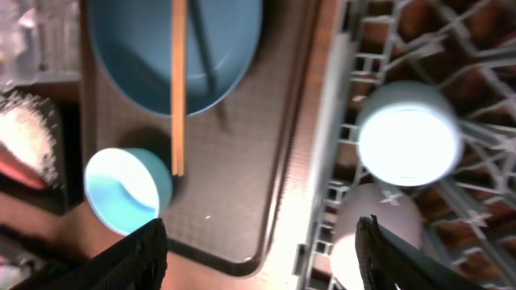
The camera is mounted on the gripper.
Compute the lateral displacement of the bowl at column 127, row 180 from the center of the fingertips. [cm]
=> left: 19.2 cm
What's the fingertip-to-target distance if the target is the blue plate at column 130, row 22, in cm?
=> 31.9 cm
If I wanted my jaws lined up with the dishwasher rack at column 488, row 132, how far would I slide sideways, in cm?
=> right: 19.2 cm
What is the remaining forward travel for the fingers to reach the bowl at column 127, row 180, in cm?
=> 25.6 cm
Tool tip moves 30 cm along its heading. Still short of the dishwasher rack at column 488, row 132 afterwards? Write 1 for yes and 0 for no.
=> 0
